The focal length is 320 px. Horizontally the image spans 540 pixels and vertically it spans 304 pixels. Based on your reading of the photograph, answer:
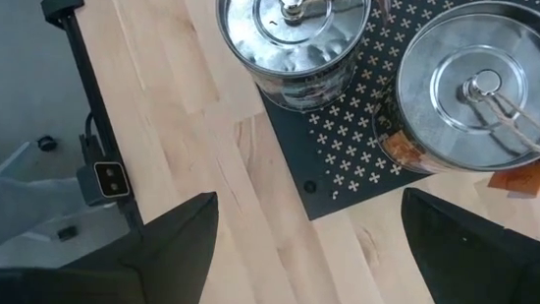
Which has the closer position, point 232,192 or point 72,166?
point 232,192

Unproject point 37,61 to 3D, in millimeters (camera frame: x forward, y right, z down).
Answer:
(1447, -1036, -404)

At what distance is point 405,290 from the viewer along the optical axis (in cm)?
34.6

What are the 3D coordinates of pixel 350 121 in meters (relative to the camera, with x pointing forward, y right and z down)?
(0.232, 0.059, -0.022)

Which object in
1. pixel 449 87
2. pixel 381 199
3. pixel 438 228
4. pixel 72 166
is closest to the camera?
pixel 438 228

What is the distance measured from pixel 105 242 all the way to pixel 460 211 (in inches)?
59.66

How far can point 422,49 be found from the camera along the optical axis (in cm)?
14.5

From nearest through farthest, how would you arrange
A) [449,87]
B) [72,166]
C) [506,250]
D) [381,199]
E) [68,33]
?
[506,250] → [449,87] → [381,199] → [68,33] → [72,166]

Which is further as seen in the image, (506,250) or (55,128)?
(55,128)

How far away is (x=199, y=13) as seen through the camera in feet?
1.332

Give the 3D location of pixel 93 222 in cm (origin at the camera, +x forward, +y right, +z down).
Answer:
(137.0, -74.2, 29.8)

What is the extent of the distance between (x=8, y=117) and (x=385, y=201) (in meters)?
1.719

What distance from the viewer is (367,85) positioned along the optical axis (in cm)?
23.1

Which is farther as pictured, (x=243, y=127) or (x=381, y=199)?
(x=243, y=127)

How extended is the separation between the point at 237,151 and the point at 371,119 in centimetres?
19.9

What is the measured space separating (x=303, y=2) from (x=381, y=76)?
10.4cm

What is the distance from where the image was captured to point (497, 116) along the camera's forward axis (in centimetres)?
13.2

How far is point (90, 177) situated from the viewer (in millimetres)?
366

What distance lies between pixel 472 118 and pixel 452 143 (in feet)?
0.052

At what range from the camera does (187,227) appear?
0.078 meters

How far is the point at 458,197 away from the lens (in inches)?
13.37

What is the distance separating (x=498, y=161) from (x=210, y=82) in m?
0.330

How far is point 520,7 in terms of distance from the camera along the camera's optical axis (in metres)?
0.133
